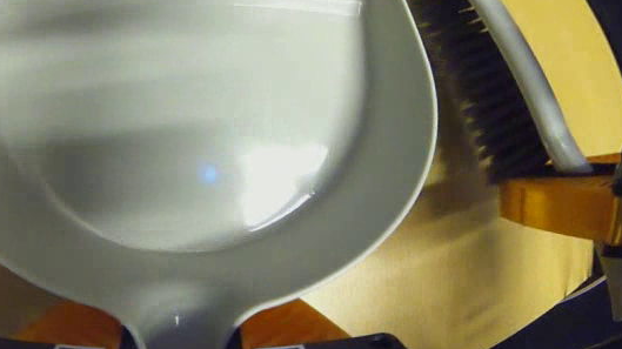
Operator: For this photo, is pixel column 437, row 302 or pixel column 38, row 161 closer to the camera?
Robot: Pixel column 38, row 161 is closer.
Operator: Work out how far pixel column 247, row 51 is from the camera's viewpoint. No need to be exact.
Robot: Close to 5 inches.
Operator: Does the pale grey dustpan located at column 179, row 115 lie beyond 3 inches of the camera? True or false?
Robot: True.
